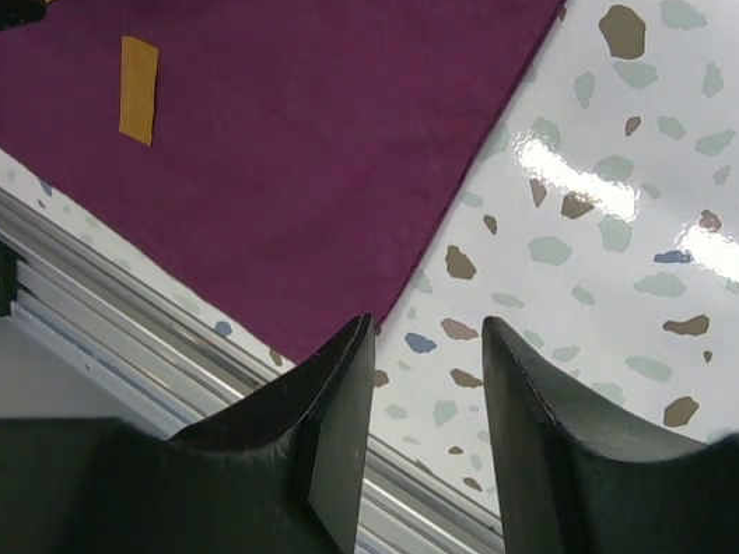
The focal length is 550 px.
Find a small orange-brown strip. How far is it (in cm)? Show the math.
Position in the image: (139, 55)
Edges: (136, 138), (140, 40)
Span in pixels = √((140 − 136)² + (138 − 40)²) = 98 px
True span ≈ 5.7 cm
Distance from the camera = focal length × true span / span in pixels = 550 × 5.7 / 98 = 32.0 cm
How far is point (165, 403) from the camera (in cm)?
42.6
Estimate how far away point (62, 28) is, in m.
0.316
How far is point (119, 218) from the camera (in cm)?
36.0
